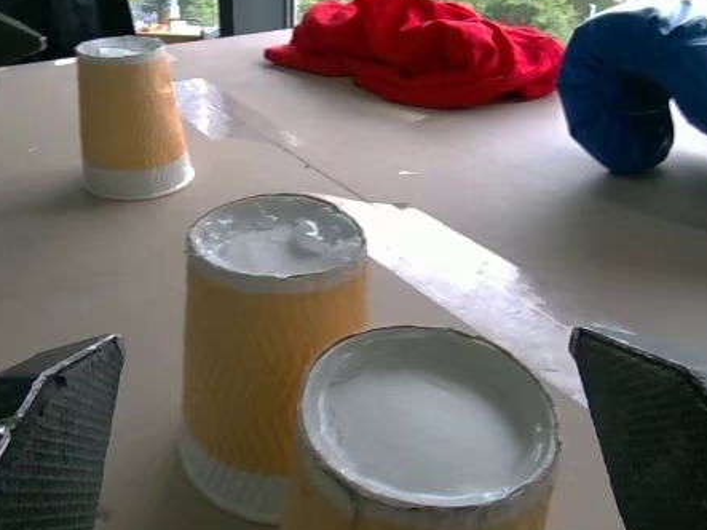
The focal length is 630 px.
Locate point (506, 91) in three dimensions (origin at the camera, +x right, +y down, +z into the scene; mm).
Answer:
(136, -155, 582)

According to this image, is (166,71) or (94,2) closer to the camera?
(166,71)

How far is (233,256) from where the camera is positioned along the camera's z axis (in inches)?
6.48

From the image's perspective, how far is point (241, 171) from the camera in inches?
16.15

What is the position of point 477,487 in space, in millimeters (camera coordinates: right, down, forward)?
(21, 38, 108)

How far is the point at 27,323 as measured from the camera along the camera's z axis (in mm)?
258

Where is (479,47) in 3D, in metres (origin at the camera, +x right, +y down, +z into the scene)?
(0.105, -0.183, 0.547)

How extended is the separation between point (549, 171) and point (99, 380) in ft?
1.316

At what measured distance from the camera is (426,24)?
55.8 cm

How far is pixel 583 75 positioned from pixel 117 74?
0.280m

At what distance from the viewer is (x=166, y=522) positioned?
184mm

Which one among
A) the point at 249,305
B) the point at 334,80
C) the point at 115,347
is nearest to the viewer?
the point at 115,347

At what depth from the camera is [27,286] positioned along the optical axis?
0.282m

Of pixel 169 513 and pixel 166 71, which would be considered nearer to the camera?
pixel 169 513

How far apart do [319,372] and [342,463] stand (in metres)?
0.024

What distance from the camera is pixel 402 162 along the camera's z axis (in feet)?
1.454

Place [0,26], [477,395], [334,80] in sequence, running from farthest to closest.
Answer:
[334,80] → [0,26] → [477,395]

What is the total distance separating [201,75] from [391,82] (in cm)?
18.7

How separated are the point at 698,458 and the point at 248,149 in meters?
0.402

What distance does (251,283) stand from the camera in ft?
0.527

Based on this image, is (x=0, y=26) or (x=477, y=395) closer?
(x=477, y=395)

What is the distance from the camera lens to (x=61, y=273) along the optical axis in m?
0.294
